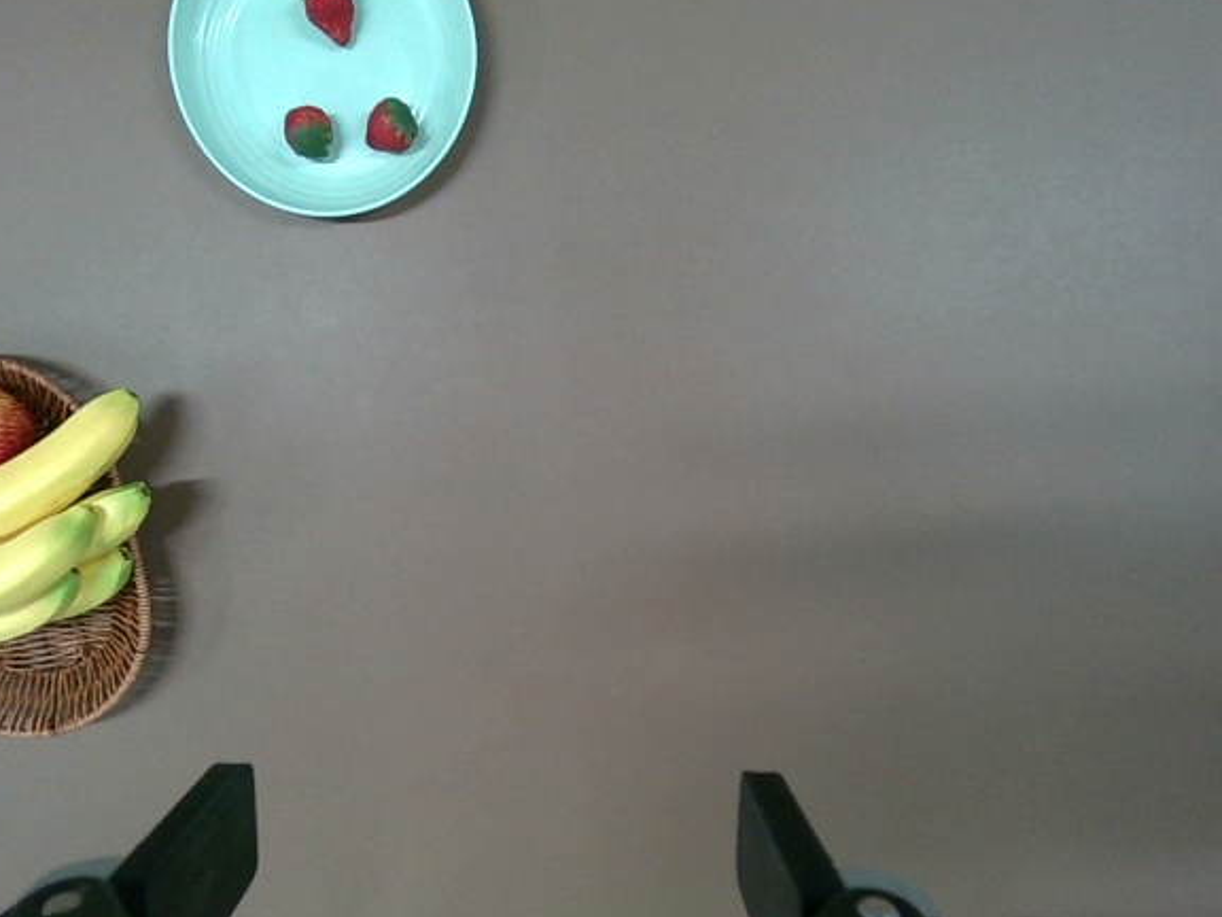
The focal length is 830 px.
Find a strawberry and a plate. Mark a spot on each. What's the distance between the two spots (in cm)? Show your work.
Strawberry: pixel (389, 134), depth ~ 52.6 cm
Plate: pixel (249, 60), depth ~ 54.1 cm
Offset across the image ~ 11.2 cm
Depth offset = 54.1 - 52.6 = 1.5 cm
Straight-line distance = sqrt(offset across the image**2 + depth offset**2) = sqrt(11.2**2 + 1.5**2) = 11.3 cm
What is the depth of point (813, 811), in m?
0.640
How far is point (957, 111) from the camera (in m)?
0.545
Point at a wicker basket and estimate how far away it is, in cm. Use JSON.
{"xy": [45, 682], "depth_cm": 61.7}
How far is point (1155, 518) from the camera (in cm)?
59.4
